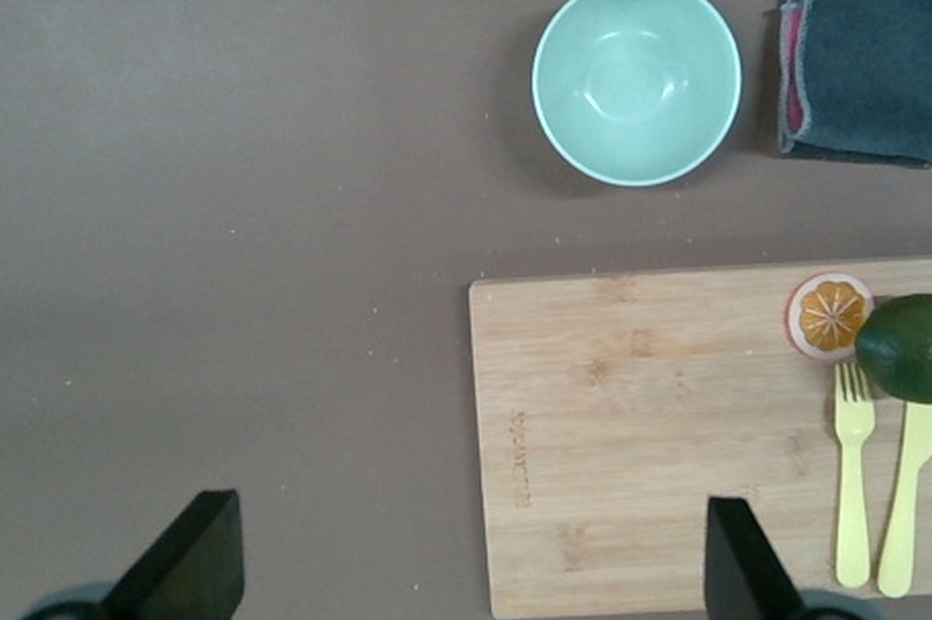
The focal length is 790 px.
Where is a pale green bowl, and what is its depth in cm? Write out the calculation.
Pixel: (639, 62)
Edge pixels: (533, 81), (741, 81)
Span in the image = 741 - 533 = 208 px
Actual span ≈ 11.9 cm
Distance from the camera = focal length × actual span / span in the image = 790 × 11.9 / 208 = 45.2 cm
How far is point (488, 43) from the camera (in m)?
0.501
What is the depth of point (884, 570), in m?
0.531
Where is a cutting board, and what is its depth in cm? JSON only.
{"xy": [643, 396], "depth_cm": 51.9}
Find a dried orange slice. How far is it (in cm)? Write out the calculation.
Pixel: (829, 306)
Edge pixels: (808, 356), (844, 273)
Span in the image = √((844 - 808)² + (356 - 273)²) = 90 px
Actual span ≈ 5.8 cm
Distance from the camera = focal length × actual span / span in the image = 790 × 5.8 / 90 = 50.9 cm
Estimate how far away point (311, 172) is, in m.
0.512
